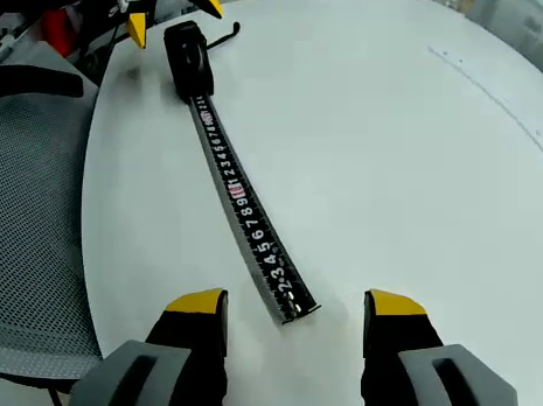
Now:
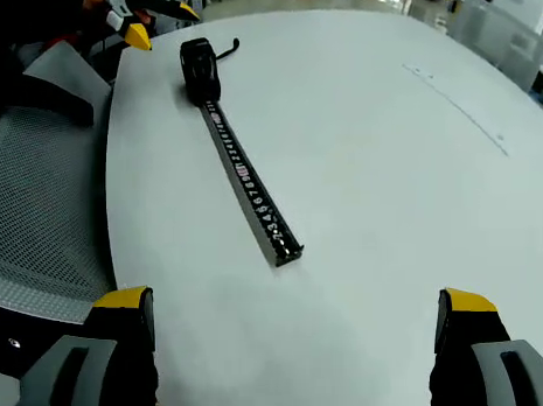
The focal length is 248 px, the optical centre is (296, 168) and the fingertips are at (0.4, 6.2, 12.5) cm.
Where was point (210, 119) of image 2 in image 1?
[199, 119]
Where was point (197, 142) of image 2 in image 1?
[185, 146]
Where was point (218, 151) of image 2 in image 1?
[207, 158]
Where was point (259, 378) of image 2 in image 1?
out of view
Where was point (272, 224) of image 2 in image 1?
[270, 256]
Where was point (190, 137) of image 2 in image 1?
[177, 139]
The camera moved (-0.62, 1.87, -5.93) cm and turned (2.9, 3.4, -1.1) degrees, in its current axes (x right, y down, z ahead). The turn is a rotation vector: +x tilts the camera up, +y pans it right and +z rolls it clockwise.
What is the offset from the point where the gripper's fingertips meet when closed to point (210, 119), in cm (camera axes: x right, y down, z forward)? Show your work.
In image 1: (199, 119)
Lens distortion: small
Without the rotation = (199, 119) rotated by (-2.9, -3.4, 1.1) degrees = (183, 129)
Parallax in x = 183 - 210 = -27 px
Pixels from centre = 183 - 296 = -113 px
Depth = (focal length * move right - pixels from centre * move ahead) / parallax = (248 * (-0.62) - (-113) * (-5.93)) / (-27) = (-153.76 - 670.09) / (-27) = -823.85 / (-27) = 30.5 cm
Right of the camera ~ -11.1 cm
Down from the camera ~ -6.5 cm
Offset = (right, down, depth) - fingertips = (-11.1, -6.5, 30.5) - (0.4, 6.2, 12.5) = (-11.5, -12.7, 18.0) cm
Is that point where the fingertips would close? no
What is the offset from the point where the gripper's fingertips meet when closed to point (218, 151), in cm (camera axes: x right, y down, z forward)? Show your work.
In image 1: (207, 158)
Lens distortion: small
Without the rotation = (207, 158) rotated by (-2.9, -3.4, 1.1) degrees = (190, 169)
Parallax in x = 190 - 218 = -28 px
Pixels from centre = 190 - 296 = -106 px
Depth = (focal length * move right - pixels from centre * move ahead) / parallax = (248 * (-0.62) - (-106) * (-5.93)) / (-28) = (-153.76 - 628.58) / (-28) = -782.34 / (-28) = 27.9 cm
Right of the camera ~ -9.0 cm
Down from the camera ~ -2.1 cm
Offset = (right, down, depth) - fingertips = (-9.0, -2.1, 27.9) - (0.4, 6.2, 12.5) = (-9.4, -8.3, 15.4) cm
Is that point where the fingertips would close? no
